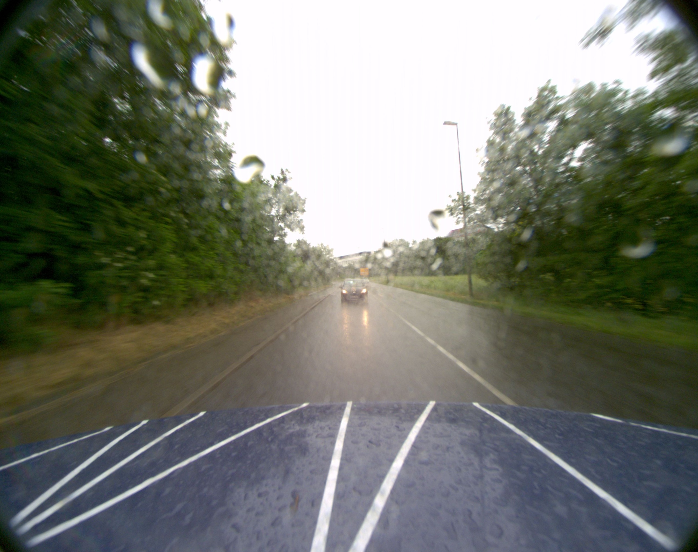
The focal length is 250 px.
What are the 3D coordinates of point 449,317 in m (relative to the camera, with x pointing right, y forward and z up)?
(3.71, 9.14, -1.45)

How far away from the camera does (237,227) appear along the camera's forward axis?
11145 mm

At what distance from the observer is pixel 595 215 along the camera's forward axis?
9202 millimetres

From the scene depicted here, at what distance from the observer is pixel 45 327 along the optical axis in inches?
183

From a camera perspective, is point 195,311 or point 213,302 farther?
point 213,302

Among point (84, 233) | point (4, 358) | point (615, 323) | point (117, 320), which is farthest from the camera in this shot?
point (615, 323)

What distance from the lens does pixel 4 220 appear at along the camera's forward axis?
161 inches

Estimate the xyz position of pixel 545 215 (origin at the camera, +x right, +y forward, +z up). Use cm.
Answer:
(878, 1105, 284)

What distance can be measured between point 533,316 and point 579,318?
46.1 inches

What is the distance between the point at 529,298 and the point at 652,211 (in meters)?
4.43

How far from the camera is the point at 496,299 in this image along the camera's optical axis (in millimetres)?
12248

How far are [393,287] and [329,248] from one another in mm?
39322

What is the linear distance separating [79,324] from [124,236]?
206 cm

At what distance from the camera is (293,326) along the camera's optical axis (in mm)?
8601

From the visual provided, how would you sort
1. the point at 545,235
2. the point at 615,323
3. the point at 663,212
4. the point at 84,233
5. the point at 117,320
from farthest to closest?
the point at 545,235 → the point at 663,212 → the point at 615,323 → the point at 117,320 → the point at 84,233

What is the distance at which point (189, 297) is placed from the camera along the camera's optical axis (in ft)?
26.7

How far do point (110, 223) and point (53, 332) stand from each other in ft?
7.88

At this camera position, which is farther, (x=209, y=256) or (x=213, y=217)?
(x=213, y=217)

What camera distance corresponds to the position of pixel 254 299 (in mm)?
13274

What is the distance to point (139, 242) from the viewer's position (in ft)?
20.0

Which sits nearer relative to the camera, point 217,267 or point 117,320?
point 117,320

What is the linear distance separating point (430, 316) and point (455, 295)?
23.2ft

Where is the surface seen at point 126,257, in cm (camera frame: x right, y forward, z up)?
(-580, 635, 54)
